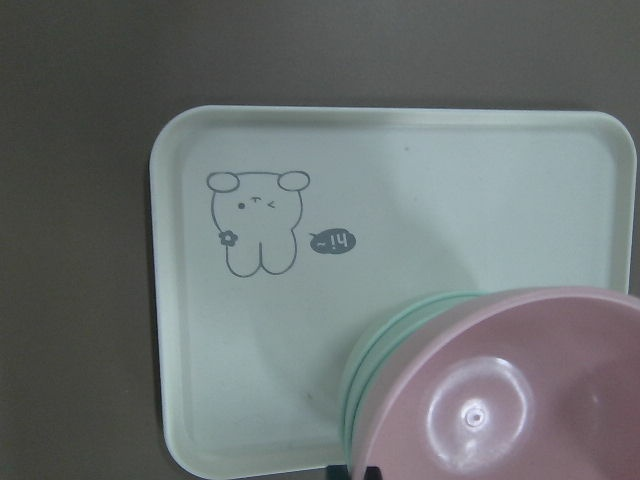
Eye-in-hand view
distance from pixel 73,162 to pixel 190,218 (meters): 0.068
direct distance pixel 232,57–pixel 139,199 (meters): 0.095
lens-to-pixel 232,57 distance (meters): 0.261
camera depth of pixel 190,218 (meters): 0.266
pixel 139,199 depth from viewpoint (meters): 0.260
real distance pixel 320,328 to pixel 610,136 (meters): 0.229
